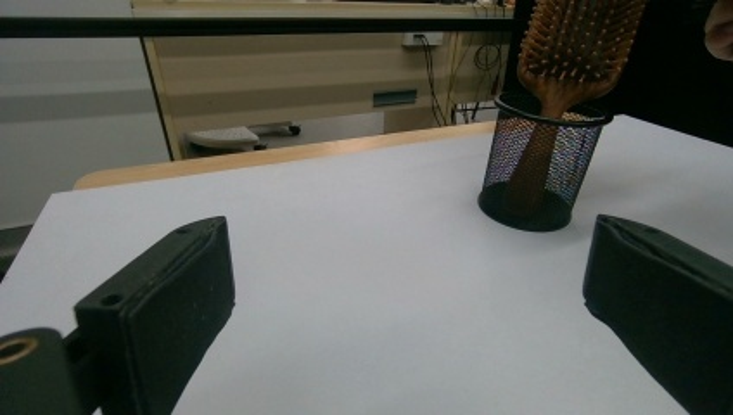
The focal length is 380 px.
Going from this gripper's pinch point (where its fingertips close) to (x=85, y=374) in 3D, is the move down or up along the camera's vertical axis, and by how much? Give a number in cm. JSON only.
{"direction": "down", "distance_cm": 1.7}

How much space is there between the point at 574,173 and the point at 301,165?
269mm

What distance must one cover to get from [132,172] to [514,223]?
1.384ft

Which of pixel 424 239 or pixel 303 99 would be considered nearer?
pixel 424 239

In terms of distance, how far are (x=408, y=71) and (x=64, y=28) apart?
1.152 meters

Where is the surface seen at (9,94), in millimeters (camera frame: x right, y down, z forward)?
(-1003, -319, 1048)

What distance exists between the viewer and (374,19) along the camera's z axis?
1.110 m

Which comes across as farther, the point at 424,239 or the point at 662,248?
the point at 424,239

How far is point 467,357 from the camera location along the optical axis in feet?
0.678

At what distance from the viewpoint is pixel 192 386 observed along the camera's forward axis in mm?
187

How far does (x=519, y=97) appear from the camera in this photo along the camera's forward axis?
335 millimetres

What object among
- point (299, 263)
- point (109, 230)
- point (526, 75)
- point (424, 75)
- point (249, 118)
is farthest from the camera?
point (424, 75)

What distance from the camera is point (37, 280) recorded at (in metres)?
0.246

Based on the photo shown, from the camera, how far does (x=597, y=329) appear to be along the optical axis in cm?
22.5

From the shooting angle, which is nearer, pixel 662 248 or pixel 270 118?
pixel 662 248

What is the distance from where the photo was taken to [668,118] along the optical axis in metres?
1.007

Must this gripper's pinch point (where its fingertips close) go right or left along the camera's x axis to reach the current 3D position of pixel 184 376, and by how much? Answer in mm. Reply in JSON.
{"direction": "left", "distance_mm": 45}

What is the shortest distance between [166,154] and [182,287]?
1.412 m

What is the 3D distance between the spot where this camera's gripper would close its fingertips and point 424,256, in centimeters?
17.5

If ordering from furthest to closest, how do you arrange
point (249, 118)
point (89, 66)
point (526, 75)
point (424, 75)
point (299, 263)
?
point (424, 75)
point (249, 118)
point (89, 66)
point (526, 75)
point (299, 263)

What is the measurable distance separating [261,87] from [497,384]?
137.2 centimetres

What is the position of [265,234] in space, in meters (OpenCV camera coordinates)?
(-0.082, 0.021, 0.302)

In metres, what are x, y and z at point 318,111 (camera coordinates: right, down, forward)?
(-0.195, -0.389, 1.516)

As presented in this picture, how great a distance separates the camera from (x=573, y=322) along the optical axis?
0.231 metres

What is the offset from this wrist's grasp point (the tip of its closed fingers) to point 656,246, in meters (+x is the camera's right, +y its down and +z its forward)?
(0.047, 0.000, -0.040)

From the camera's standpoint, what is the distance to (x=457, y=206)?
35.0 centimetres

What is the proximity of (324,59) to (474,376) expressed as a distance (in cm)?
140.2
